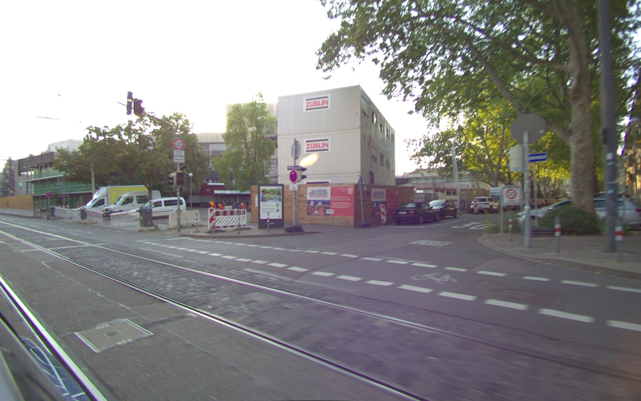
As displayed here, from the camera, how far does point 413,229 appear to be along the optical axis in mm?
16827

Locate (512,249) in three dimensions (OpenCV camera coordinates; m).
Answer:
(5.77, 1.44, 9.76)

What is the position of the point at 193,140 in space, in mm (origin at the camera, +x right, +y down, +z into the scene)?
(-17577, -8281, 47941)

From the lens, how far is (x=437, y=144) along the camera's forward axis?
171ft

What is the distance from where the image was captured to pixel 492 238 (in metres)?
12.4

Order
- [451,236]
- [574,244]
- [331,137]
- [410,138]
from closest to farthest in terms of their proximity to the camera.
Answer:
[574,244] → [451,236] → [331,137] → [410,138]

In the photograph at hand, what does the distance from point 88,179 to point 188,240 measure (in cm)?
3586

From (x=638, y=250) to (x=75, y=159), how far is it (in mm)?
46529

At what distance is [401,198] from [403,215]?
3715 millimetres

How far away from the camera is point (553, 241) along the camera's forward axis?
1033cm

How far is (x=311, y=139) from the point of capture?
22.8 m

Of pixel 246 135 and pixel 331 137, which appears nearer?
pixel 331 137

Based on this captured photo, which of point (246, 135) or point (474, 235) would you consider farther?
point (246, 135)

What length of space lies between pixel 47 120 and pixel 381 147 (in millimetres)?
26722

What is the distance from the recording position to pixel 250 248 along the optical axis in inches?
430

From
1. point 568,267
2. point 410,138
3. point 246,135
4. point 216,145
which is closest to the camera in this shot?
point 568,267

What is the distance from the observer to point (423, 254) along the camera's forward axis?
9.14 m

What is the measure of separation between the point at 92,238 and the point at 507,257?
53.5 ft

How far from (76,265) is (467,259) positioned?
31.7 ft

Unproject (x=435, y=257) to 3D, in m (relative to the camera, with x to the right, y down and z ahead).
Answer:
(3.08, 1.44, 8.52)

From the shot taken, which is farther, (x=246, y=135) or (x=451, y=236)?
(x=246, y=135)

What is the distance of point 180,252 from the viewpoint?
1030 centimetres

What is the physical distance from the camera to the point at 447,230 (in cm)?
1552
